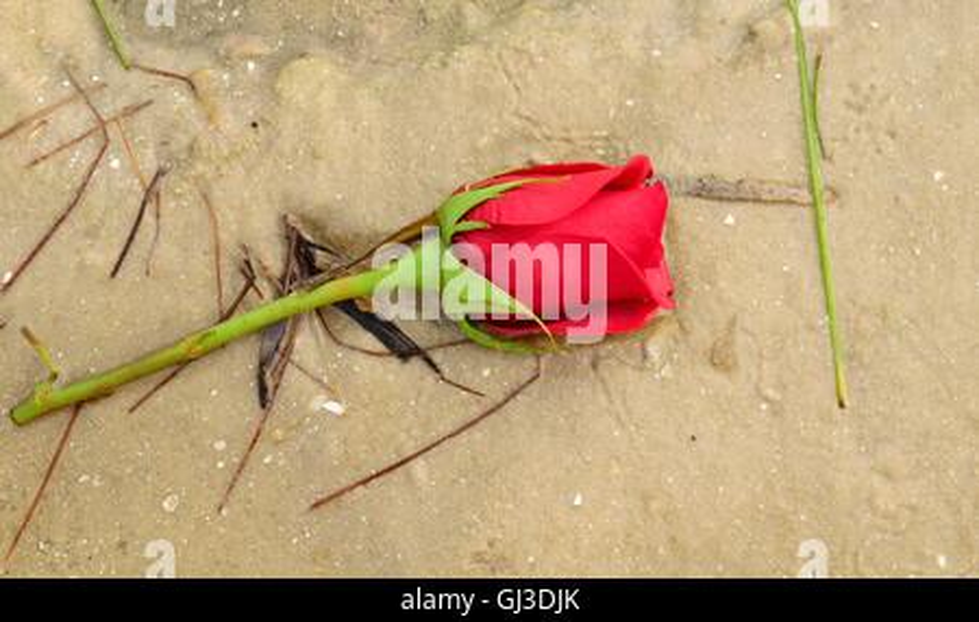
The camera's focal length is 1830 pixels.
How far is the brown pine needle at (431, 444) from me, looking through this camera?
45.2 cm
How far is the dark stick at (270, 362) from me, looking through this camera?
45.6 cm
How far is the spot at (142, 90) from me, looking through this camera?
47.9 cm
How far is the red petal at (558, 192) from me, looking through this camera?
40.6 cm
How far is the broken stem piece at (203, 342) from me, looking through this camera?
43.9 cm
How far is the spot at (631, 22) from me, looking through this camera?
47.6 cm
